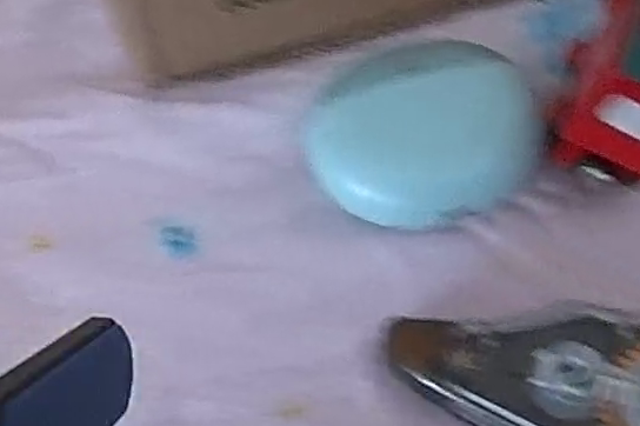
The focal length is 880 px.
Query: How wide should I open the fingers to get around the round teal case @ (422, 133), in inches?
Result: 2 inches
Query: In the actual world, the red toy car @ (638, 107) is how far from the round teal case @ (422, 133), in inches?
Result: 2 inches
